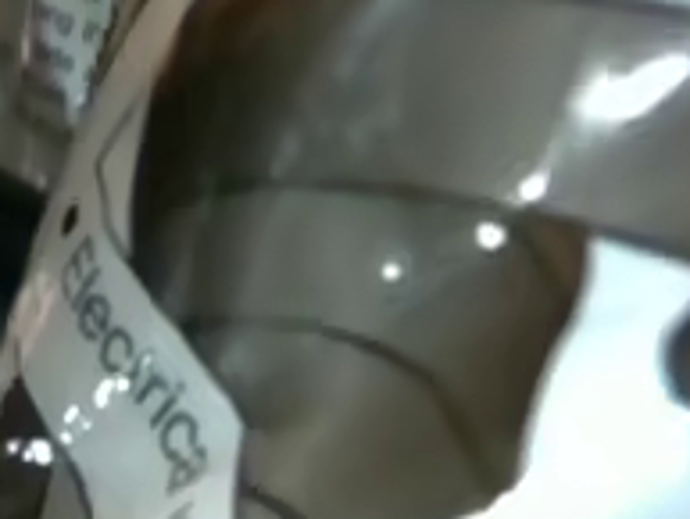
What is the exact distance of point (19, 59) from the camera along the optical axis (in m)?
0.11

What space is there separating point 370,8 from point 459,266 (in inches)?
0.51

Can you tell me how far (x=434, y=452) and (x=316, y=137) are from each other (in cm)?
1.6

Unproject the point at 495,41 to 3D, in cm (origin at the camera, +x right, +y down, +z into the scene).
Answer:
(0.6, -1.0, 5.5)

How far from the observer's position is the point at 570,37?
0.176 ft

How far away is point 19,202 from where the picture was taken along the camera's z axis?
0.318ft

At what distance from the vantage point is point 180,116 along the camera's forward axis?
0.06 m

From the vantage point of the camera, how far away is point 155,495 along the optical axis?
0.06 m

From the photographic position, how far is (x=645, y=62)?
53 millimetres

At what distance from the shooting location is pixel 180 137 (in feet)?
0.21

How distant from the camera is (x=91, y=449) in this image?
66 mm

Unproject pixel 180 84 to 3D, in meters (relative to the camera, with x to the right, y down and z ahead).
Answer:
(-0.009, -0.010, 0.063)

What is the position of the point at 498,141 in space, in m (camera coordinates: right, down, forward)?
(0.007, -0.005, 0.055)

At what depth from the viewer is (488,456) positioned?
0.06 metres
